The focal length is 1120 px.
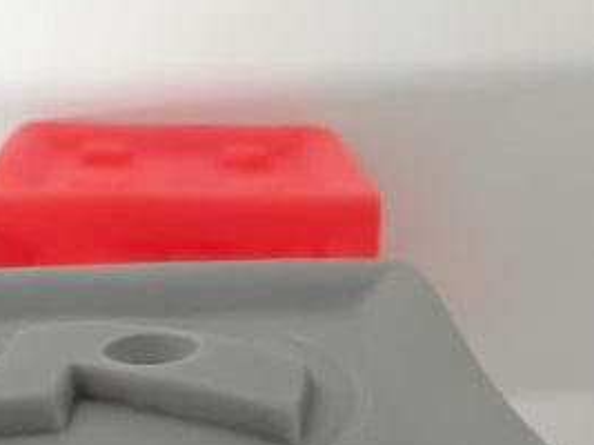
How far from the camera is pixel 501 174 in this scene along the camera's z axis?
19.8 centimetres

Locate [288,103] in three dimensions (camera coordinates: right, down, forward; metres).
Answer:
(-0.002, -0.020, 0.191)

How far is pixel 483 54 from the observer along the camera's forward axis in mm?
193

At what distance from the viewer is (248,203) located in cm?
14.5

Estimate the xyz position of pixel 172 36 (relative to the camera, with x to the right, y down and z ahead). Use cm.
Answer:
(-2.1, -3.1, 18.7)

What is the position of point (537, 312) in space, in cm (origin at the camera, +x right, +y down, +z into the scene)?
(4.2, 1.6, 20.5)

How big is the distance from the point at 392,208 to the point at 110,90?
5.3cm

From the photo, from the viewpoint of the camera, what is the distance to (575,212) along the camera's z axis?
0.20 metres

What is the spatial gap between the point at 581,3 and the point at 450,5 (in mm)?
21

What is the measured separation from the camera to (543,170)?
7.82 inches

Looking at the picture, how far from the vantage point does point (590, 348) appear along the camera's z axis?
0.682ft

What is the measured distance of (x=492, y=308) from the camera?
204 millimetres

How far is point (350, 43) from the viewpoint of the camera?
19.0 centimetres

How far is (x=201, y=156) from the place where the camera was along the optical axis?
174mm

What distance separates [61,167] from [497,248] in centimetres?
8.0
